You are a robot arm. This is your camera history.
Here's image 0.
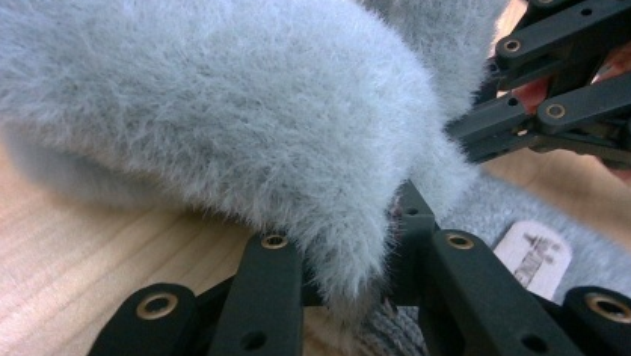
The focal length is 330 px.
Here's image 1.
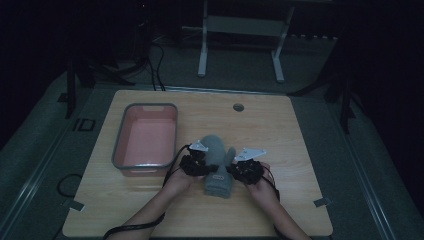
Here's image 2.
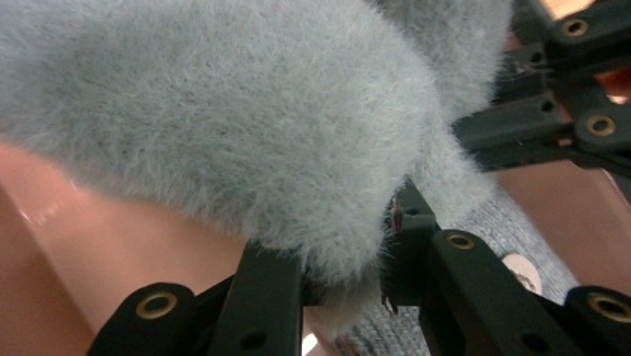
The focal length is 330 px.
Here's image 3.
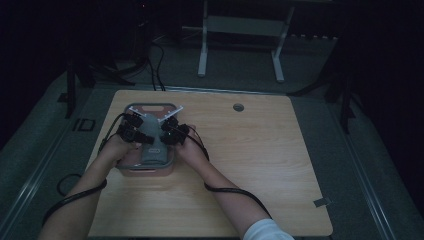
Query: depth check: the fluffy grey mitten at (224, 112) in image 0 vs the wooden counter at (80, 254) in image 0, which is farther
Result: The wooden counter.
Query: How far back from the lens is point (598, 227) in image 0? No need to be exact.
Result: 20 cm.
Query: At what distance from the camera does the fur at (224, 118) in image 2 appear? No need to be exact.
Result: 7 cm.
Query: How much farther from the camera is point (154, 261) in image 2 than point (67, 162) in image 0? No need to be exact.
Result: 5 cm.
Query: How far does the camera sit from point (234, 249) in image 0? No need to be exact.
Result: 13 cm.
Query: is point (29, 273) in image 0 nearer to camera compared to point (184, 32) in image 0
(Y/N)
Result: N.
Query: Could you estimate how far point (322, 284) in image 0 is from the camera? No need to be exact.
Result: 8 cm.
